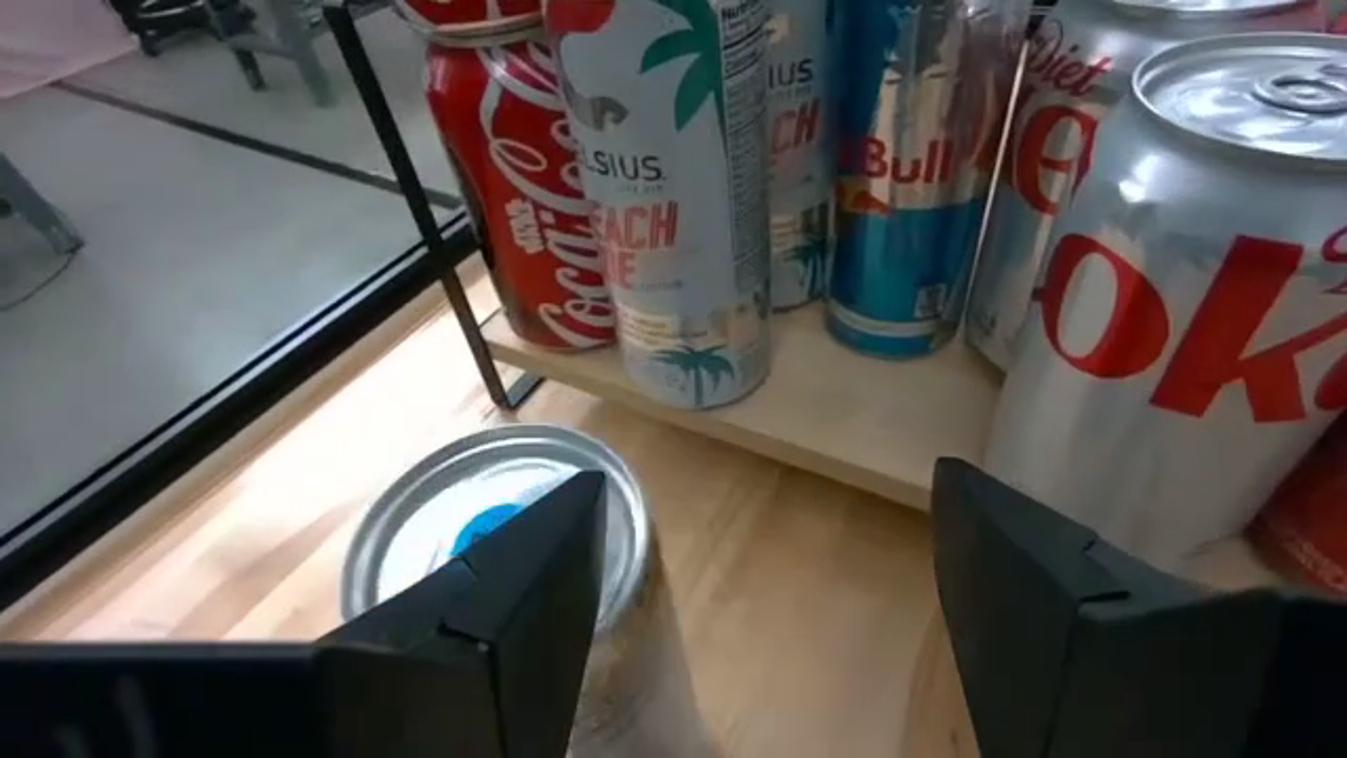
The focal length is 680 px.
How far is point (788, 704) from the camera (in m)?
0.214
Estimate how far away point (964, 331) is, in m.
0.257
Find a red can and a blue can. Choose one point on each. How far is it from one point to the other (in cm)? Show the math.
Red can: pixel (493, 91), depth ~ 20.2 cm
Blue can: pixel (922, 87), depth ~ 18.5 cm
Difference across the image ~ 12.2 cm
Depth difference = 20.2 - 18.5 = 1.7 cm
Straight-line distance = sqrt(difference across the image**2 + depth difference**2) = sqrt(12.2**2 + 1.7**2) = 12.3 cm
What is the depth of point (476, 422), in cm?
32.1
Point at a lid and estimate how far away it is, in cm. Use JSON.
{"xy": [485, 476], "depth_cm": 12.9}
